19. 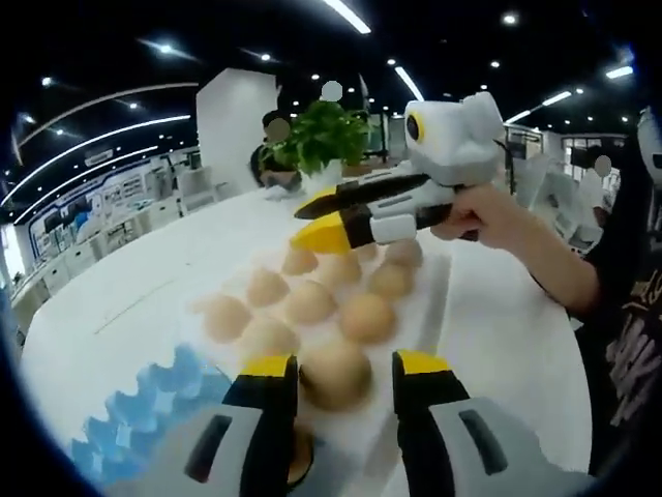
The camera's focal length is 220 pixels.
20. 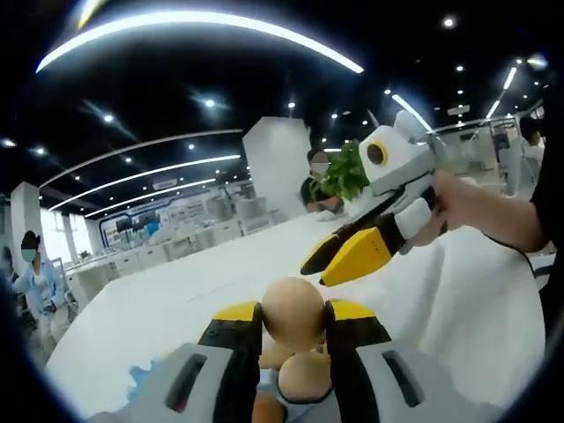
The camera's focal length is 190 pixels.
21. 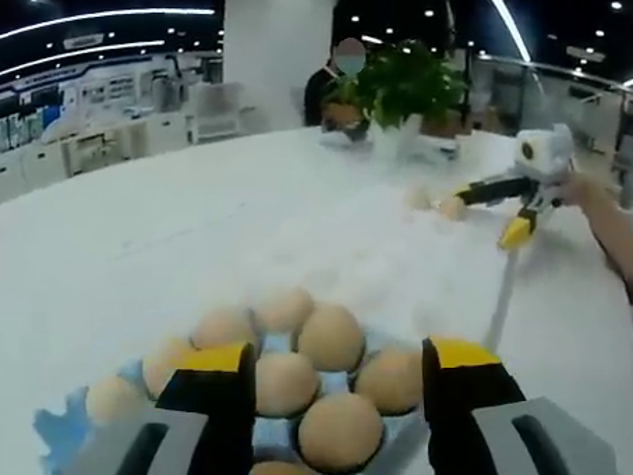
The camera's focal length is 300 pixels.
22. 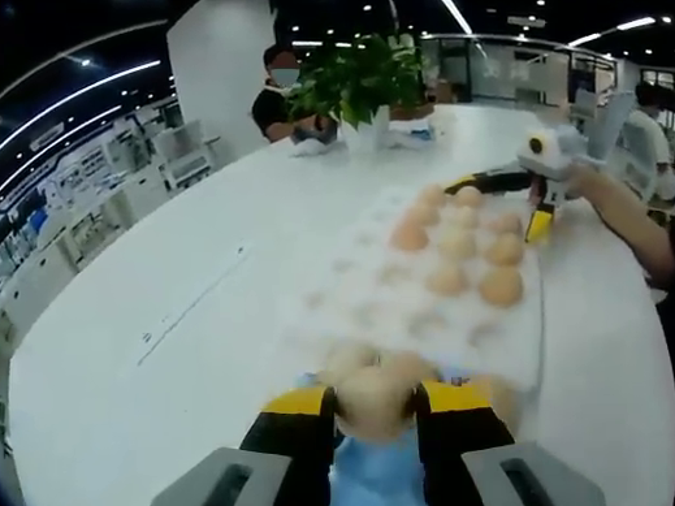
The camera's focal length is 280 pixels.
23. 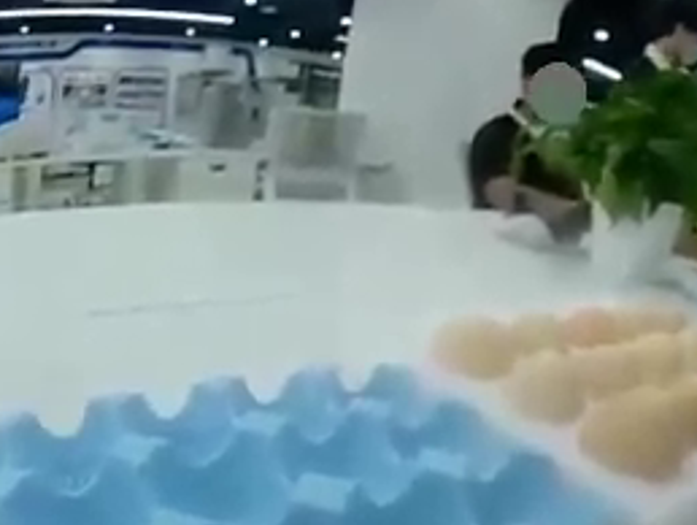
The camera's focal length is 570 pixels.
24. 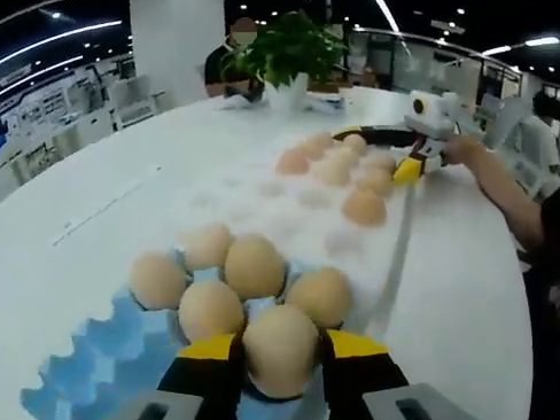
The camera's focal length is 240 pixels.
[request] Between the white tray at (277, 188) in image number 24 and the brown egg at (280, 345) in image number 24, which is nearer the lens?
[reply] the brown egg
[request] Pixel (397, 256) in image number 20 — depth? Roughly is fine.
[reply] 1 foot
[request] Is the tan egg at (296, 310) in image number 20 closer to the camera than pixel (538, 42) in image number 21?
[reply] yes
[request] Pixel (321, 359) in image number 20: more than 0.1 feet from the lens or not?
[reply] yes
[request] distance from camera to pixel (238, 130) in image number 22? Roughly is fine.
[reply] 9 feet
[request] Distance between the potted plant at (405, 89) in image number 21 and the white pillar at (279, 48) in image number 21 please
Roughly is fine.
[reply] 10 feet
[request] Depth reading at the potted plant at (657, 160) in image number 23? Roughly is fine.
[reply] 2 feet
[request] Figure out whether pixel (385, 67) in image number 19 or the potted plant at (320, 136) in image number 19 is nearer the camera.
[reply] the potted plant at (320, 136) in image number 19
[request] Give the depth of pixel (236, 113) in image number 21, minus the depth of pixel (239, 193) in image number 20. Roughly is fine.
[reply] -9 feet
